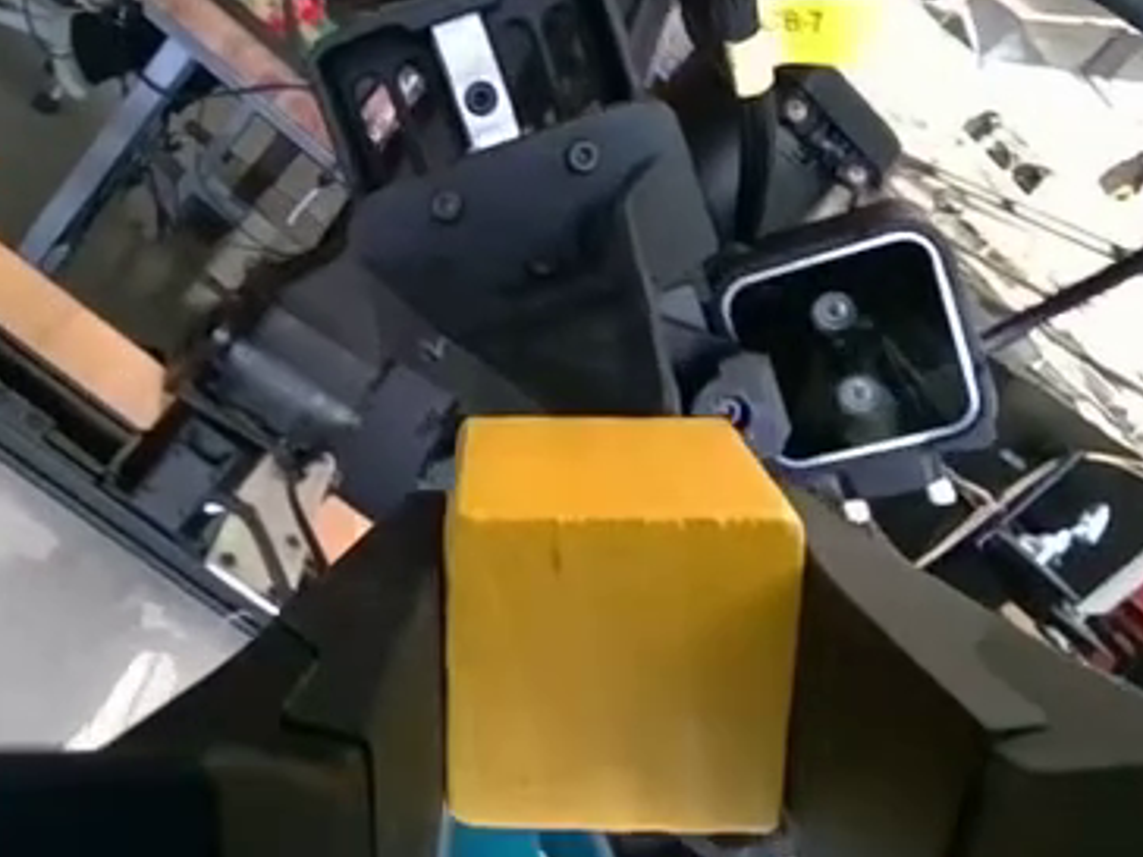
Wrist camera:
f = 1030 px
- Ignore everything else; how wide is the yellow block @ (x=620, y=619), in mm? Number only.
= 29
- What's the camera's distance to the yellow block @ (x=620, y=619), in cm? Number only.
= 8.5
